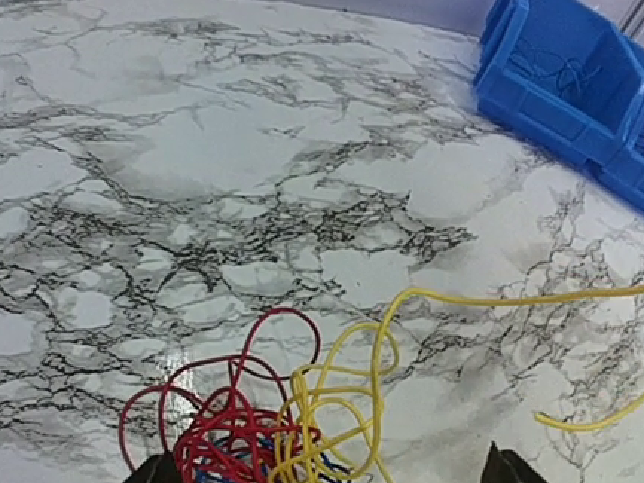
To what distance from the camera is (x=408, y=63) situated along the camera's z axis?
19.22 inches

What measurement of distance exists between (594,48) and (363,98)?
37.1 centimetres

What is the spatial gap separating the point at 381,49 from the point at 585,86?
268 millimetres

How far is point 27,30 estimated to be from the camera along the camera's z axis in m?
0.336

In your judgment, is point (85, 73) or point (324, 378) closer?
point (324, 378)

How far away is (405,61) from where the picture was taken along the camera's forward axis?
0.485 meters

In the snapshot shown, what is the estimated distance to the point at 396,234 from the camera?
0.322m

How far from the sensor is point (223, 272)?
0.262 meters

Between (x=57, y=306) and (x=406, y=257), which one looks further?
(x=406, y=257)

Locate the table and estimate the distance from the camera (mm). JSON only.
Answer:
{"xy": [66, 152], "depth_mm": 276}

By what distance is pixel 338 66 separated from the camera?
0.435 m

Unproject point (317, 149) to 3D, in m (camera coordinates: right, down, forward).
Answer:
(-0.003, -0.065, 0.350)

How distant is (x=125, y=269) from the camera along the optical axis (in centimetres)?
24.3

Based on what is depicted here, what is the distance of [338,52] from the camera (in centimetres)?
45.2

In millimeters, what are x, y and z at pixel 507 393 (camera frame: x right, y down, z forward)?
(108, 89, 270)

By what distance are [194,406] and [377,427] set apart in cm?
8.5

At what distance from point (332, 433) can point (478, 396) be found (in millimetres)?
90

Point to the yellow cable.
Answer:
(512,300)

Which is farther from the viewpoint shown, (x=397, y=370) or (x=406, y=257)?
(x=406, y=257)
